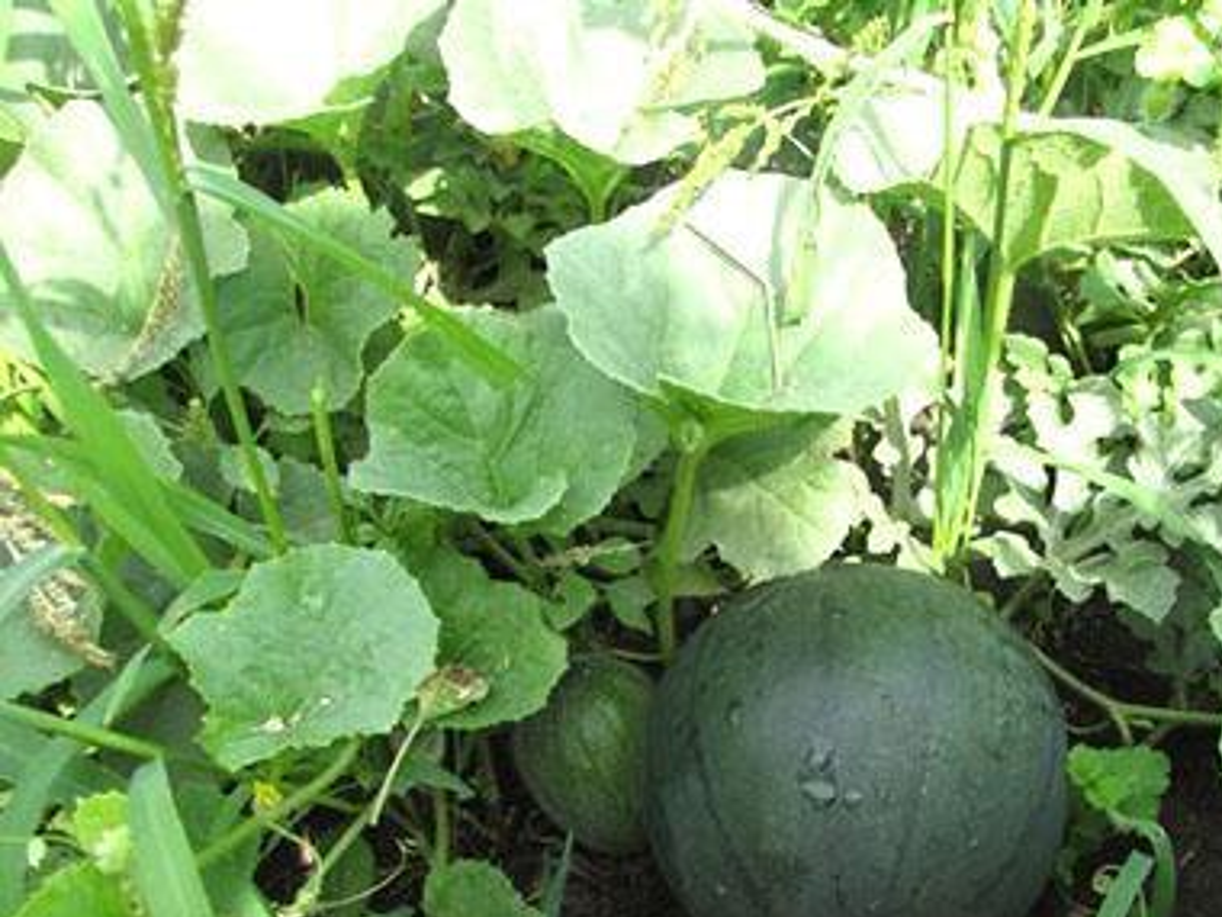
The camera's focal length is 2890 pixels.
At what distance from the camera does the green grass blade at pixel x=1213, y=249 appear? Looking through the camera, the green grass blade at pixel x=1213, y=249 is about 102.6 cm away.
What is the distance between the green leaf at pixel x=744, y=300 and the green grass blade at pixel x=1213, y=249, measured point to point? The real-world distance between the green leaf at pixel x=744, y=300 and the green grass blade at pixel x=1213, y=249 is approximately 17.9 cm.
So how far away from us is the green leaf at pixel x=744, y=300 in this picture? The range from the camera to the green leaf at pixel x=744, y=300 is 108.7 cm.
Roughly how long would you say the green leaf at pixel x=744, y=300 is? In real life, the green leaf at pixel x=744, y=300 is about 14.5 cm long.
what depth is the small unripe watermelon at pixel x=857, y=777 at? The camera's distance to the small unripe watermelon at pixel x=857, y=777 comes out to 105.1 cm.
